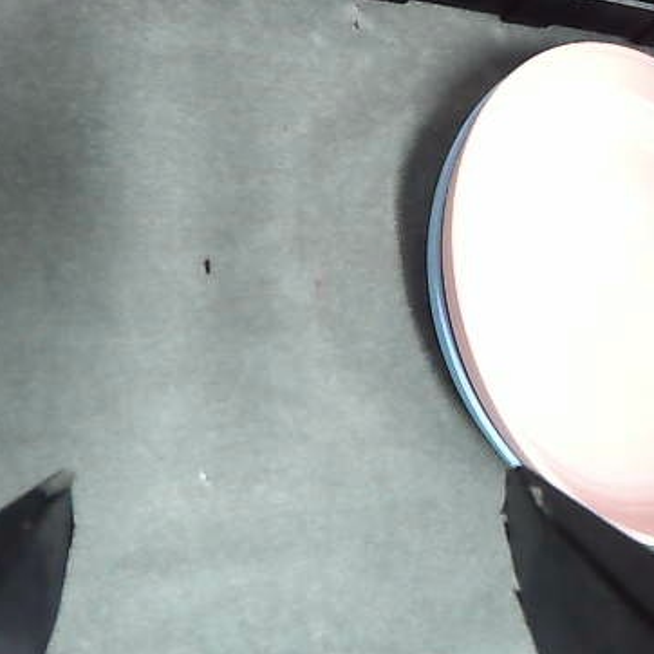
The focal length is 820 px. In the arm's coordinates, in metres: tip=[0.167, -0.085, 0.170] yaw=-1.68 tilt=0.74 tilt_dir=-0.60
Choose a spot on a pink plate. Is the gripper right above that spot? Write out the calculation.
Pink plate: pixel (629, 302)
Spot straight below the gripper: (105, 515)
Error right in the image: about 0.218 m
Error up in the image: about 0.089 m
Image right, in the arm's axes = (cos(yaw), sin(yaw)) = (cos(-1.68), sin(-1.68)) = (-0.109, -0.994)
Image up, in the arm's axes = (-sin(yaw), cos(yaw)) = (0.994, -0.109)
Move = error right * image right + error up * image up = 0.218 * (-0.109, -0.994) + 0.089 * (0.994, -0.109) = (0.065, -0.226) m
Target = tip + move = (0.167, -0.085) + (0.065, -0.226) = (0.232, -0.311) m
Length of the move = sqrt(0.065^2 + (-0.226)^2) = 0.235 m
Lined up (within 0.02 m)? 0.235 >= 0.02, so no
